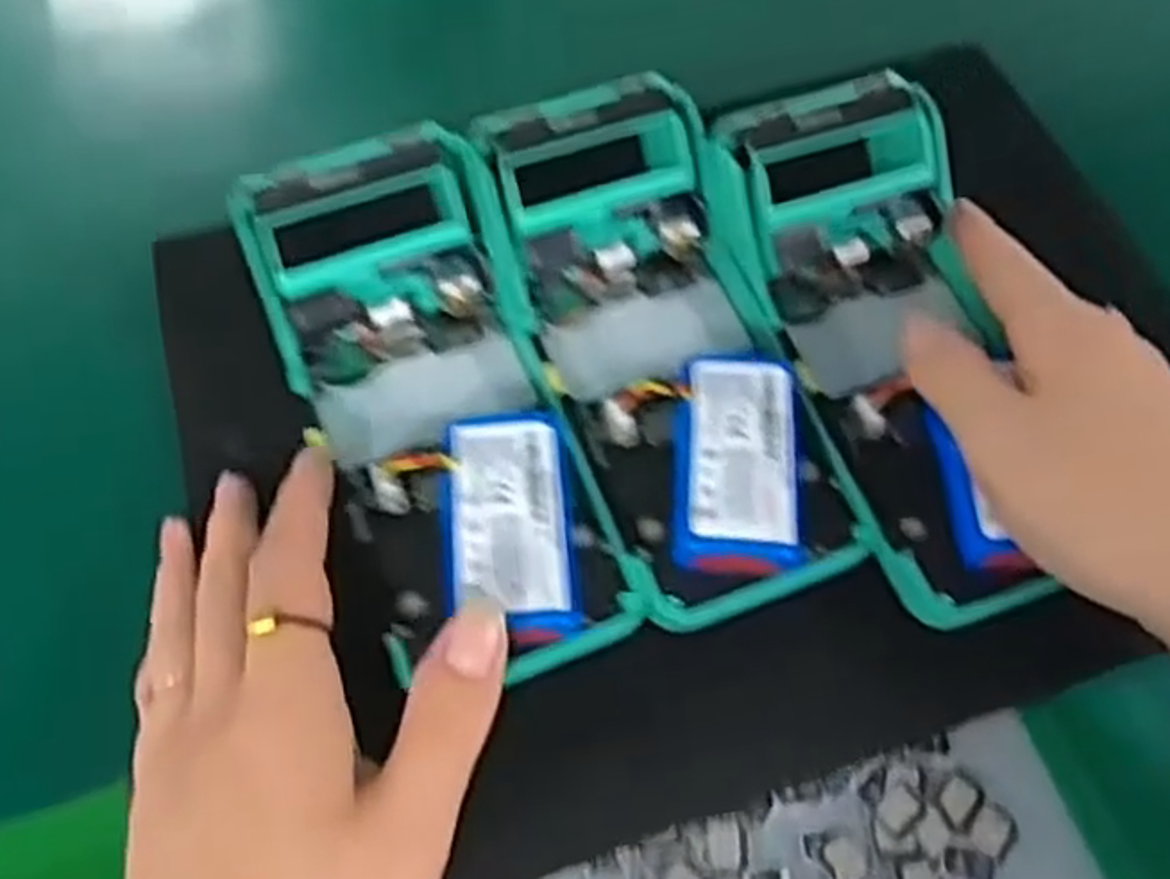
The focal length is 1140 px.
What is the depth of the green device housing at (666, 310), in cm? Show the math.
Edge pixels: (561, 94), (762, 606)
Real size ≈ 17.4 cm
Size in pixels = √((762 − 561)² + (606 − 94)²) = 550 px
Distance from the camera = focal length × real size ÷ size in pixels = 1140 × 17.4 ÷ 550 = 36.1 cm
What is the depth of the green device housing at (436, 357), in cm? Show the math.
Edge pixels: (337, 148), (535, 678)
Real size ≈ 17.3 cm
Size in pixels = √((535 − 337)² + (678 − 148)²) = 566 px
Distance from the camera = focal length × real size ÷ size in pixels = 1140 × 17.3 ÷ 566 = 34.8 cm
